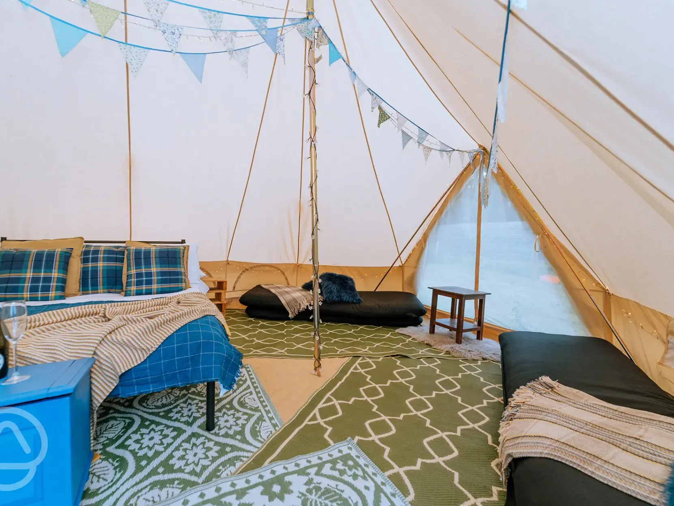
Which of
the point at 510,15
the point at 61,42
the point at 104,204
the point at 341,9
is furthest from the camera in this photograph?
the point at 104,204

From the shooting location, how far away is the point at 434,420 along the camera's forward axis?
1979 mm

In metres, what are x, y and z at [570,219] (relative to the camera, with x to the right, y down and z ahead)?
(1.60, -0.23, 2.42)

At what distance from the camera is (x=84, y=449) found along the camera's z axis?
1.32 m

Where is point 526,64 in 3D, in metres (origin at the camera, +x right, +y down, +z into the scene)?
(0.80, -0.80, 1.47)

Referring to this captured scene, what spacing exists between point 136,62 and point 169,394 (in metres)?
2.26

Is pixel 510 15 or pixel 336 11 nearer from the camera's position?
pixel 510 15

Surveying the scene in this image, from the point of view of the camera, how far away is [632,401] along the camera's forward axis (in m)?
1.57

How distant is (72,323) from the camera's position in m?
1.68

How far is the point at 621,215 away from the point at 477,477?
57.7 inches

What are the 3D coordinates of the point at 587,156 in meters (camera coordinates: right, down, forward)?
(1.25, -0.48, 1.76)

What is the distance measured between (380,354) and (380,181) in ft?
6.76

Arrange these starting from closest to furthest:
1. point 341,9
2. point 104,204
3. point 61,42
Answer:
point 61,42, point 341,9, point 104,204

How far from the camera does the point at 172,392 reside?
2.18 metres

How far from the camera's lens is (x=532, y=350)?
2216mm

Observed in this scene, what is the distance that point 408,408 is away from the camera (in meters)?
2.10

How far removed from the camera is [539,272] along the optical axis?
3.25 meters

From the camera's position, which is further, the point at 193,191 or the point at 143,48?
the point at 193,191

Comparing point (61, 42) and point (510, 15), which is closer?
point (510, 15)

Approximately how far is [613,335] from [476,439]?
1.69 m

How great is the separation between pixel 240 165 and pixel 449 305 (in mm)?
2971

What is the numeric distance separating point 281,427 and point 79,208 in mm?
2994

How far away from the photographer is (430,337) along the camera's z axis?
3514 millimetres
